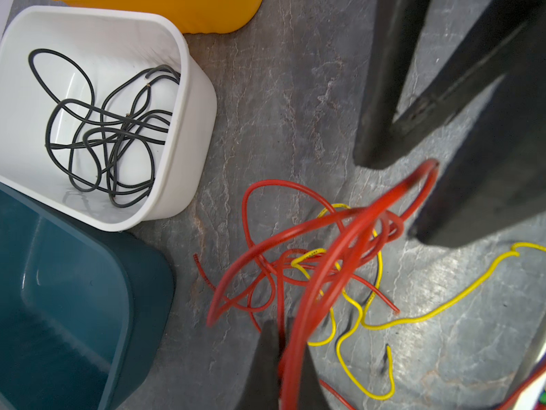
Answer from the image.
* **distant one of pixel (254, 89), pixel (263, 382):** pixel (254, 89)
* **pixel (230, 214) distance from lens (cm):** 22.6
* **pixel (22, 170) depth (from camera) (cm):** 25.4
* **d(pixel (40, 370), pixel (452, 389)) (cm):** 37.5
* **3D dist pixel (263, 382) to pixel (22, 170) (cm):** 33.7
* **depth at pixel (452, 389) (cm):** 16.6
